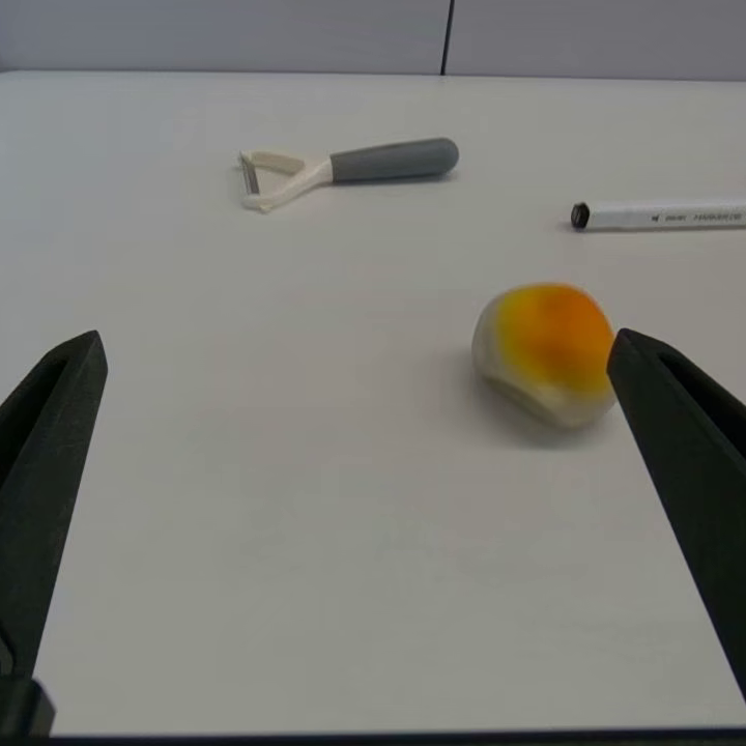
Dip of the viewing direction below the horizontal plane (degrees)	42
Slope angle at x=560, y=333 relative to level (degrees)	14
